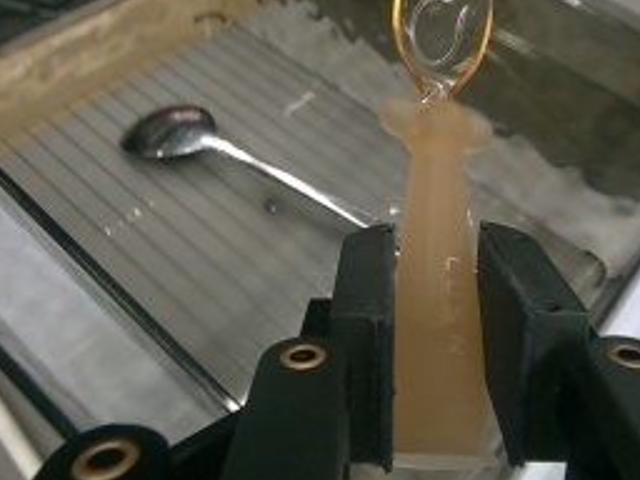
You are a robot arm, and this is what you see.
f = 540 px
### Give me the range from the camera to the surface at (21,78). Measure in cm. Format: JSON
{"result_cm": 26.0}

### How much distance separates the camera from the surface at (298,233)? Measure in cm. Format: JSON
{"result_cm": 23.2}

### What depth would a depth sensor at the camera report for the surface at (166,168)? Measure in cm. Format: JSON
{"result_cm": 25.3}

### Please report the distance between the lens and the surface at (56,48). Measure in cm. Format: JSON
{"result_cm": 26.4}

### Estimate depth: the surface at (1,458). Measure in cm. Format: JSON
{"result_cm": 18.8}

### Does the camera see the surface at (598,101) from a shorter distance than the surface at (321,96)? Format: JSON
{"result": true}

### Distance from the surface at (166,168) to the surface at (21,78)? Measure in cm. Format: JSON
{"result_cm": 7.8}

